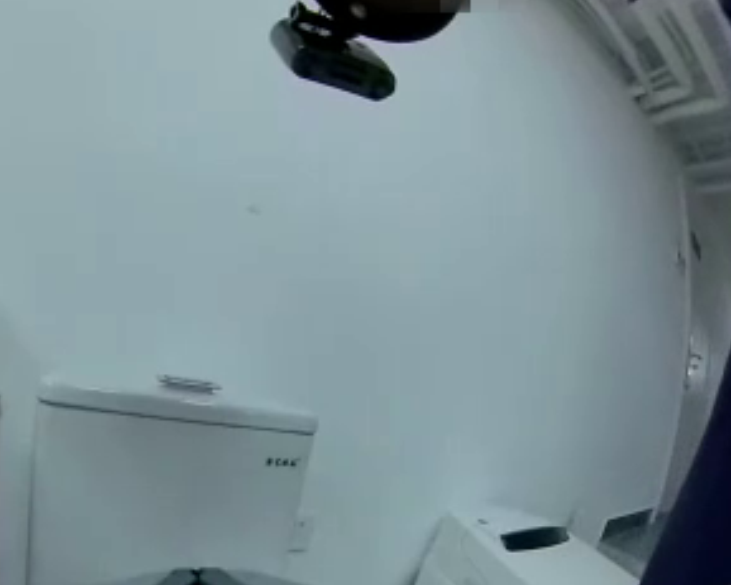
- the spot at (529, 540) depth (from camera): 78.4 cm
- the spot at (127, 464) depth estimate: 33.3 cm
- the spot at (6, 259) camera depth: 42.9 cm
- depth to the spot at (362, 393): 78.2 cm
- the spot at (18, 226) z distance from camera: 44.8 cm
